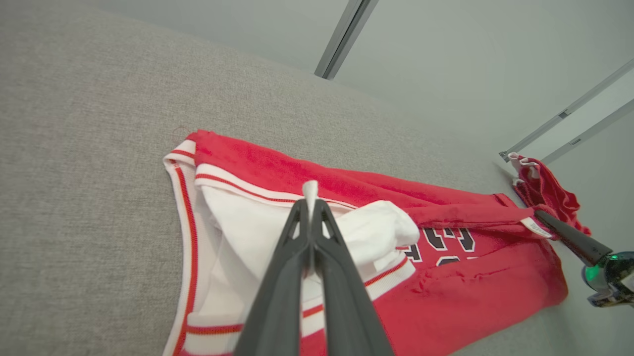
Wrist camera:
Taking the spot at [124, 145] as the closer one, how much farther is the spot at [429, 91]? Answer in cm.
63.2

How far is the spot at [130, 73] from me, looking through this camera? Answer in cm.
20.7

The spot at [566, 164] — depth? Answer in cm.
97.4

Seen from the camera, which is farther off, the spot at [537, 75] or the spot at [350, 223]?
spot at [537, 75]

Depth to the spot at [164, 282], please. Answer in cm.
13.0

